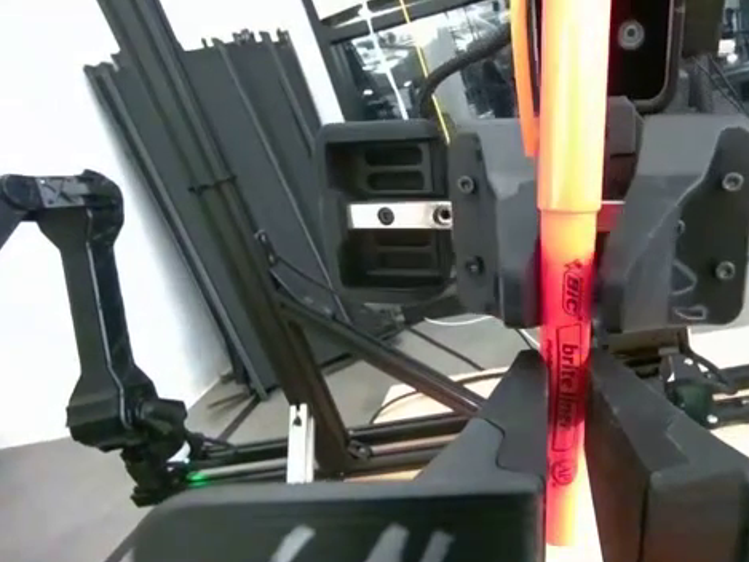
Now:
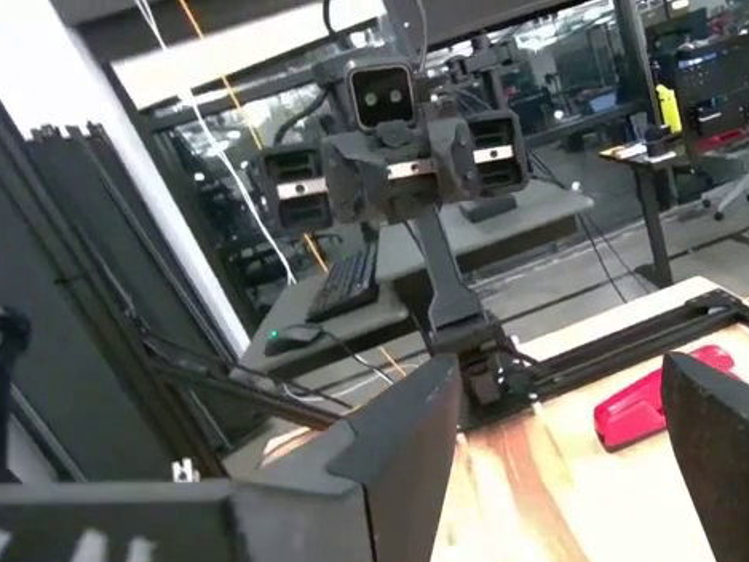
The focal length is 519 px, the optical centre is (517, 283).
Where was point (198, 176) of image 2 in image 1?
[367, 91]
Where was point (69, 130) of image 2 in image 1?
[262, 35]
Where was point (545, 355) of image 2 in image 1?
[728, 362]
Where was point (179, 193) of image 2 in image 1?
[348, 107]
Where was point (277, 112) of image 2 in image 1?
[443, 35]
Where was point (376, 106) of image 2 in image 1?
moved
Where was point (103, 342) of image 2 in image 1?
[230, 264]
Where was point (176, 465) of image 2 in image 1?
[292, 408]
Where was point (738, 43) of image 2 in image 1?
out of view
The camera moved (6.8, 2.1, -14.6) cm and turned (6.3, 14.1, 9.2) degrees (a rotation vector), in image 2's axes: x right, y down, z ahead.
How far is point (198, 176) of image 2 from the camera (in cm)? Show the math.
In image 1: (367, 91)
Lens distortion: small
Without the rotation = (367, 91) rotated by (-6.3, -14.1, -9.2) degrees = (195, 174)
Parallax in x = 195 - 198 = -3 px, too small to triangulate
Depth ~ 332.8 cm
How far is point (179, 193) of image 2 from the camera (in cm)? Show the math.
In image 1: (348, 107)
Lens distortion: small
Without the rotation = (348, 107) rotated by (-6.3, -14.1, -9.2) degrees = (174, 193)
Parallax in x = 174 - 179 = -5 px, too small to triangulate
Depth ~ 321.9 cm
